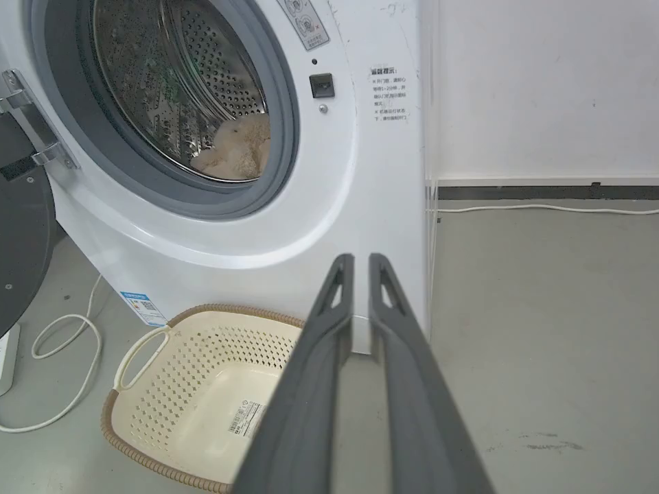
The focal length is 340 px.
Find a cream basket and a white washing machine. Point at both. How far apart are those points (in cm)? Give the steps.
Cream basket: at (182, 416), depth: about 58.0 cm
White washing machine: at (121, 77), depth: about 48.4 cm
Gap across the image: about 54.7 cm
Depth gap = 58.0 - 48.4 = 9.6 cm
Total distance = sqrt(gap across the image^2 + depth gap^2) = sqrt(54.7^2 + 9.6^2) = 55.5 cm
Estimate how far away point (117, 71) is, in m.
0.477
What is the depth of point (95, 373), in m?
0.701
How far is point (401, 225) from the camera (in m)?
0.390
